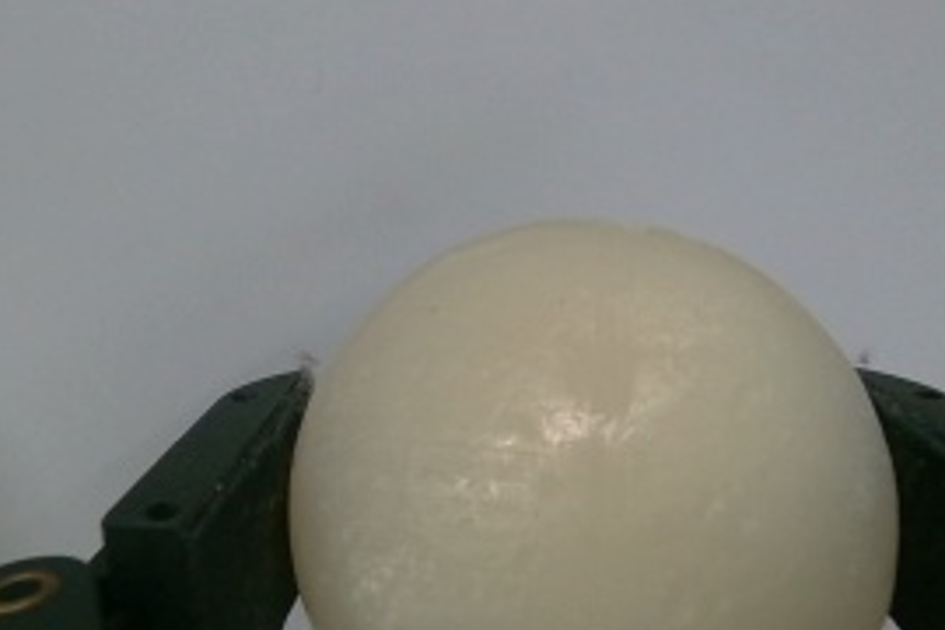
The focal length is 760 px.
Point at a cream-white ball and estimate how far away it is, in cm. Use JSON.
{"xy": [596, 516], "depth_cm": 7.0}
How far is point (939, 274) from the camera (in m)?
0.172
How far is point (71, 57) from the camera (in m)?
0.215
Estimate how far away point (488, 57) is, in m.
0.208
